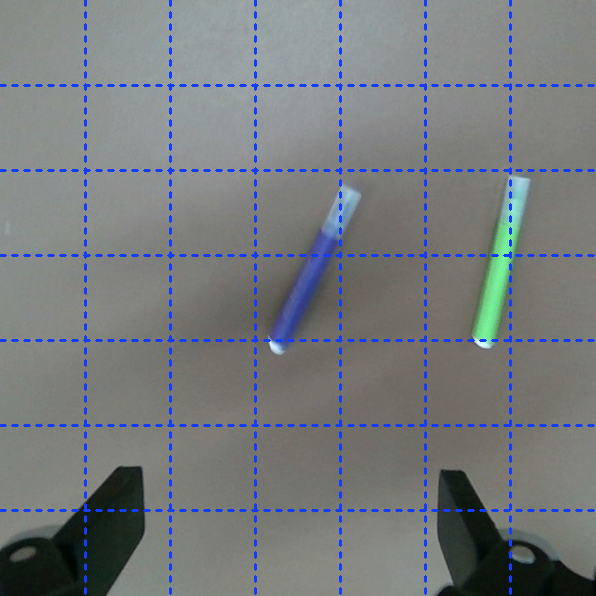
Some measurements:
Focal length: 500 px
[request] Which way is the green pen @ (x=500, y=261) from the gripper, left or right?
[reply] The answer is right.
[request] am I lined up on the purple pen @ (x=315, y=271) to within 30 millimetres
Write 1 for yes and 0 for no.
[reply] 0
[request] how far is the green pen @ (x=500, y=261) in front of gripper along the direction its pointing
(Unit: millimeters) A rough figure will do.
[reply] It's 206 millimetres.
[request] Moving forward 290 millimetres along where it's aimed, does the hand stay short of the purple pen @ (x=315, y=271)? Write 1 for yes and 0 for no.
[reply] 0
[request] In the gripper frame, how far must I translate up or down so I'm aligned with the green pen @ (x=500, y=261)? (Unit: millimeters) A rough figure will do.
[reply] Shift 67 millimetres up to line up.
